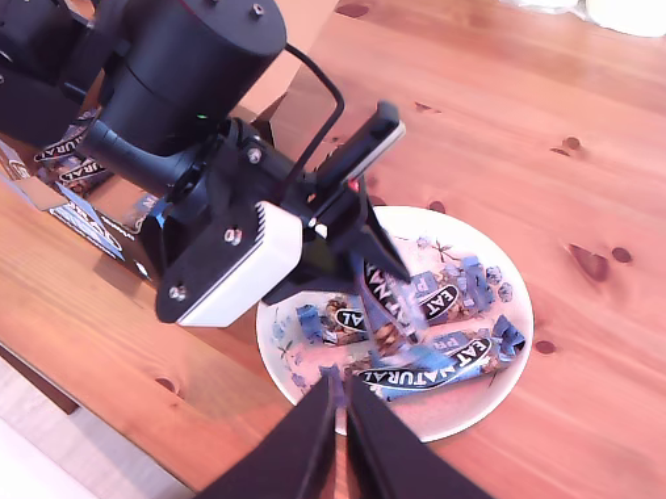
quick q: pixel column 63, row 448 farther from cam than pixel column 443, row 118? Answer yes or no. No
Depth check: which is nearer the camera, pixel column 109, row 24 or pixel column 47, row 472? Pixel column 109, row 24
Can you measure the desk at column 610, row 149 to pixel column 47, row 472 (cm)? Around 52.8 centimeters
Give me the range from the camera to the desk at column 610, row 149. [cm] Around 55.0 centimeters
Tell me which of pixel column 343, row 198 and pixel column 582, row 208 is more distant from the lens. Pixel column 582, row 208
